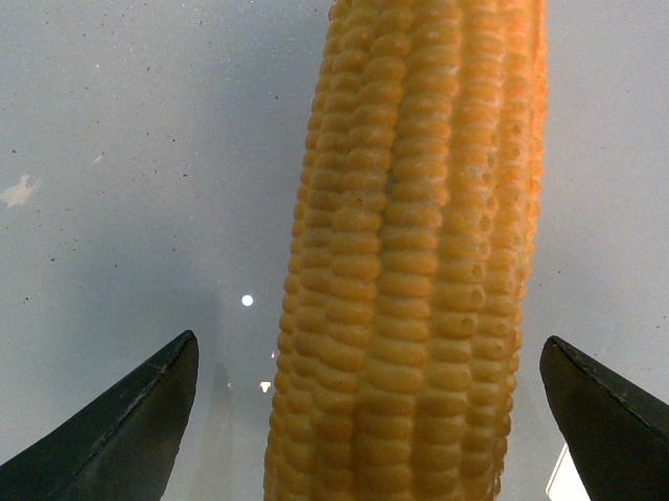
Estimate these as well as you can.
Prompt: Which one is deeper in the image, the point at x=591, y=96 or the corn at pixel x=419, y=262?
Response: point at x=591, y=96

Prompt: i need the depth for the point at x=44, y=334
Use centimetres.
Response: 11.3

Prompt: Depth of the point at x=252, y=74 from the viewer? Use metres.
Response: 0.114

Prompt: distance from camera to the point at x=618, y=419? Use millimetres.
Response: 72

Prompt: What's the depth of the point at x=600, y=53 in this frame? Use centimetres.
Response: 11.8

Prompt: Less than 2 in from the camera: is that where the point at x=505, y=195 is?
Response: No.

